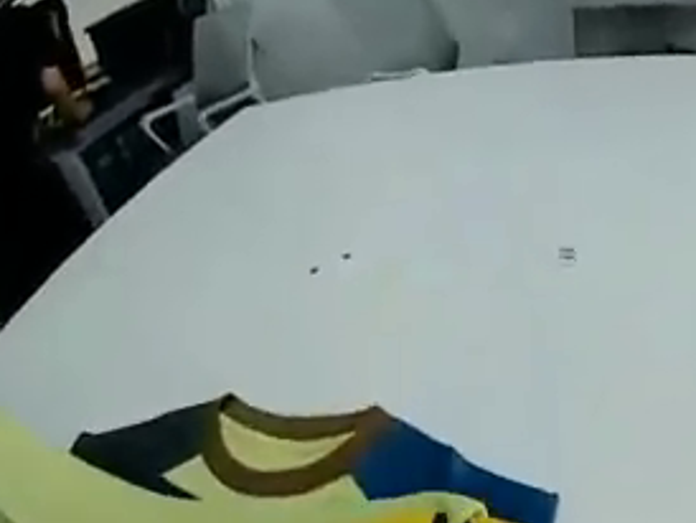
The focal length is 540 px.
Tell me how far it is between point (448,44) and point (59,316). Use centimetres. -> approximately 184 centimeters
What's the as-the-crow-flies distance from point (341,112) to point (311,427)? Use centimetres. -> approximately 68 centimeters
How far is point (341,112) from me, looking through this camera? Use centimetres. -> approximately 91 centimeters
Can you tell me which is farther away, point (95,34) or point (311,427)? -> point (95,34)
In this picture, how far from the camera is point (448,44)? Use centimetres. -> approximately 200 centimeters
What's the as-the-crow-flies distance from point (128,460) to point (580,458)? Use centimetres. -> approximately 31 centimeters
